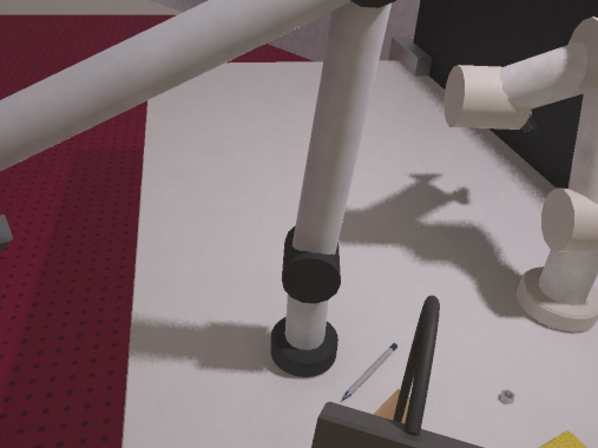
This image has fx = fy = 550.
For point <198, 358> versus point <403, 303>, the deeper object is point <403, 303>.
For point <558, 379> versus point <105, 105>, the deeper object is point <558, 379>.
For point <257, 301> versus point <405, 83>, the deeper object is point <405, 83>.
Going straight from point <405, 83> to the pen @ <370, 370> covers 120 centimeters.
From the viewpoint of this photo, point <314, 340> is 75 centimeters away.
